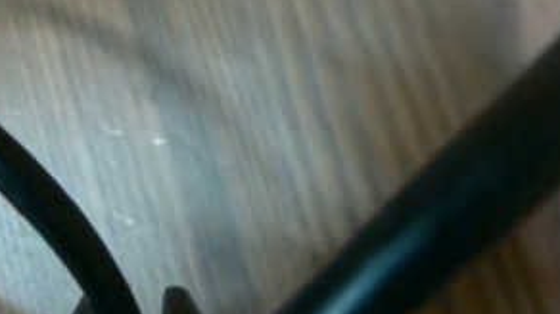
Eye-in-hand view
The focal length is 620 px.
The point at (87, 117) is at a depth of fourteen centimetres.
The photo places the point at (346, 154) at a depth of thirteen centimetres.
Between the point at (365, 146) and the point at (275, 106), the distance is two centimetres.
